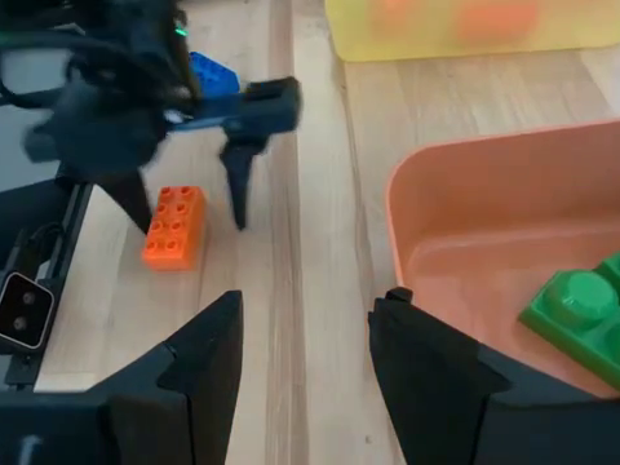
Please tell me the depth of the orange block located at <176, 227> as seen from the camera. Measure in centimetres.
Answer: Maybe 30 cm.
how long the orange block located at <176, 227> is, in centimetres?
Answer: That's around 7 cm.
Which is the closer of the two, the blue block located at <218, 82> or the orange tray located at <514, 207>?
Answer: I'd say the orange tray.
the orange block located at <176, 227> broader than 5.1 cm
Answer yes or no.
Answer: No
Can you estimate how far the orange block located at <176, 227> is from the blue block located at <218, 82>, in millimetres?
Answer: Close to 157 mm.
